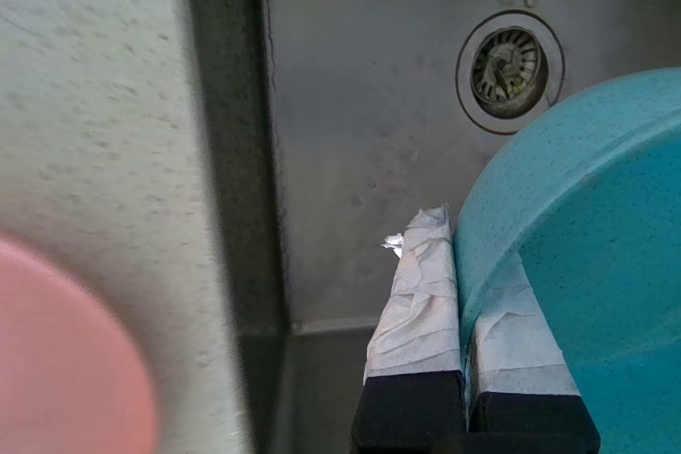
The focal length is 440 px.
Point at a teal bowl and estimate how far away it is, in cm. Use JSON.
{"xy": [654, 266], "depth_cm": 17.5}
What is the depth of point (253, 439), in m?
0.276
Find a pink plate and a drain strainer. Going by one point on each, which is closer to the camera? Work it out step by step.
Pink plate: at (38, 347), depth ≈ 21.1 cm
Drain strainer: at (507, 64), depth ≈ 45.3 cm
Depths: 21.1 < 45.3
Closer: pink plate
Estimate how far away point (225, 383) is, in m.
0.246
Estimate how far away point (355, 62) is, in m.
0.414
